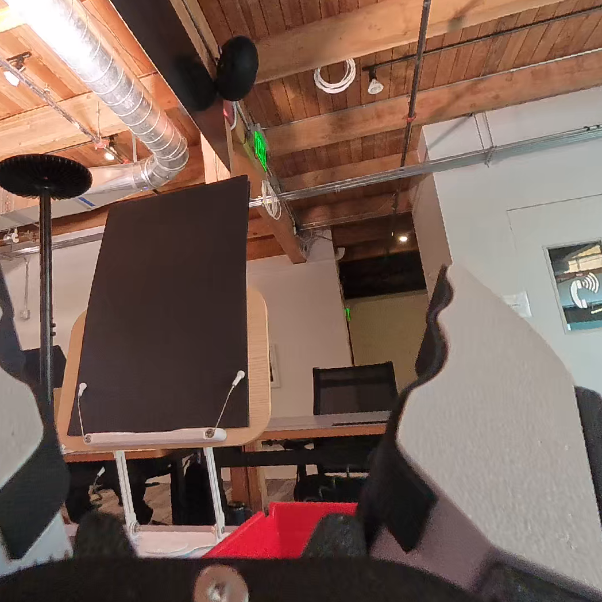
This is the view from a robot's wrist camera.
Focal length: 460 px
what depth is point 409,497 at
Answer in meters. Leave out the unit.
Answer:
0.07
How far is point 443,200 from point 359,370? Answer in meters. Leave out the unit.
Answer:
2.90
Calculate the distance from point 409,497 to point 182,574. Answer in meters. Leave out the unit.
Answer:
0.04
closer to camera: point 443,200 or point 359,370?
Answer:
point 359,370
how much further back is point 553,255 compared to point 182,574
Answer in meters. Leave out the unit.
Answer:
4.73
